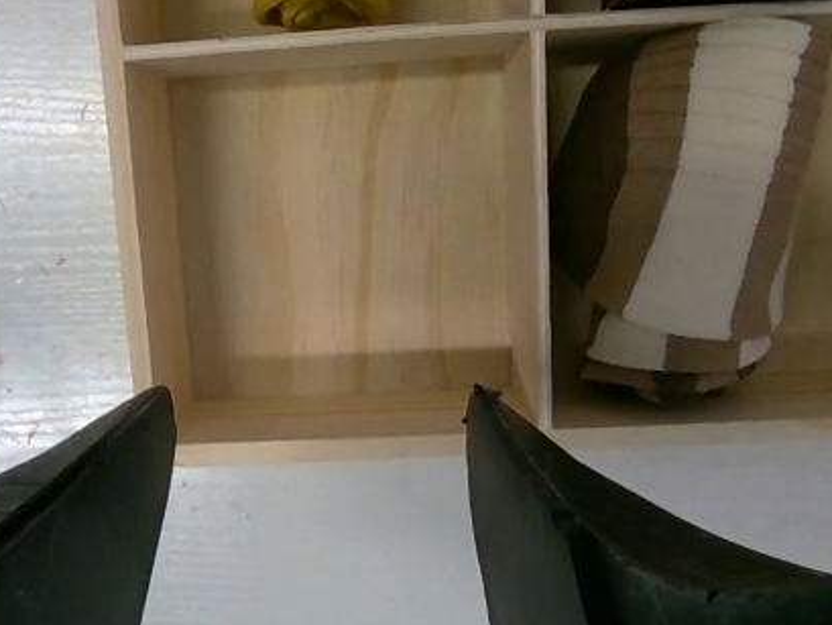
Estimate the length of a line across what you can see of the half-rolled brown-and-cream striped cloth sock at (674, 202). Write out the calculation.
Physical size ≈ 9.6 cm
Edge pixels: (637, 391), (709, 26)
Size in the image = sqrt((709 - 637)^2 + (391 - 26)^2) = 372 px
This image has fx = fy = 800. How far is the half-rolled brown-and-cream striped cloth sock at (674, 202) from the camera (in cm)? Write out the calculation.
Depth = focal length * physical size / size in the image = 800 * 9.6 / 372 = 20.6 cm
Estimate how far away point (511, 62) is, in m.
0.232
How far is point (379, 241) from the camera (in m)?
0.258
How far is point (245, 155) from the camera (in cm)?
25.4
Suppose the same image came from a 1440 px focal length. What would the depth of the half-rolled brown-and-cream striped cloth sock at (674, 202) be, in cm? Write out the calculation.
Depth = focal length * physical size / size in the image = 1440 * 9.6 / 372 = 37.2 cm
